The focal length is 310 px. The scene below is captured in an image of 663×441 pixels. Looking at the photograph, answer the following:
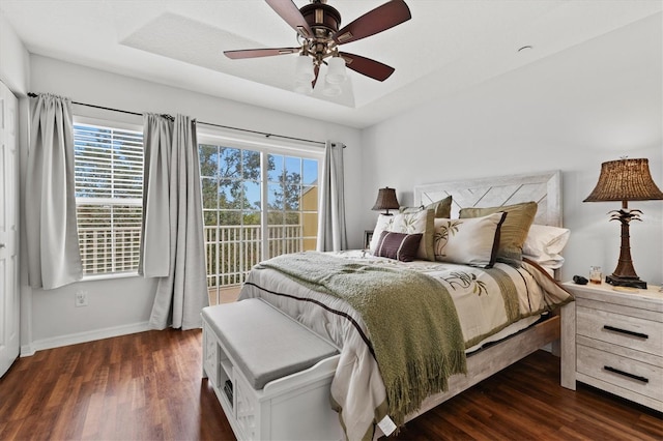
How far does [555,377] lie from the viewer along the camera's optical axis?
215cm

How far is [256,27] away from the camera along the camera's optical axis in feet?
7.72

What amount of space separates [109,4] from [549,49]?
3.33m

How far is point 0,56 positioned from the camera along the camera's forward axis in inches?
79.2

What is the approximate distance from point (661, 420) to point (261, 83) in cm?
380

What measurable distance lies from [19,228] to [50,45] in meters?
1.50

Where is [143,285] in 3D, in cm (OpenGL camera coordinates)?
(-188, -65, -306)

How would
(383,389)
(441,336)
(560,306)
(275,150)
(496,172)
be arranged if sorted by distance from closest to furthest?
1. (383,389)
2. (441,336)
3. (560,306)
4. (496,172)
5. (275,150)

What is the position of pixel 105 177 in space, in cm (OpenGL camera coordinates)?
(-215, 41, -291)

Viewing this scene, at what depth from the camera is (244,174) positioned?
373 cm

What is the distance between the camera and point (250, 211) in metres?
3.77

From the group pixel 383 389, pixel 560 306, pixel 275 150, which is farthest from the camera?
pixel 275 150

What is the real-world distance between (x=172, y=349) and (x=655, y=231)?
3742mm

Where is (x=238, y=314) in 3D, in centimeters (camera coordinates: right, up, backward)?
(-58, -59, -193)

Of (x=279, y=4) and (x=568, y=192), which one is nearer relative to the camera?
(x=279, y=4)

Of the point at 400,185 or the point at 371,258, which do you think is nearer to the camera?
the point at 371,258

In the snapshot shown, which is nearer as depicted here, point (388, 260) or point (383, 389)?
point (383, 389)

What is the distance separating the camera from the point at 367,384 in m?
1.27

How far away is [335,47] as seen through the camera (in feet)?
5.99

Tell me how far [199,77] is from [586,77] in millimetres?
3334

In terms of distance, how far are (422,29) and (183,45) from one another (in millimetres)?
1910

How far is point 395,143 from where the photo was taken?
161 inches

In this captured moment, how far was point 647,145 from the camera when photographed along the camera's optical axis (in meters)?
2.13
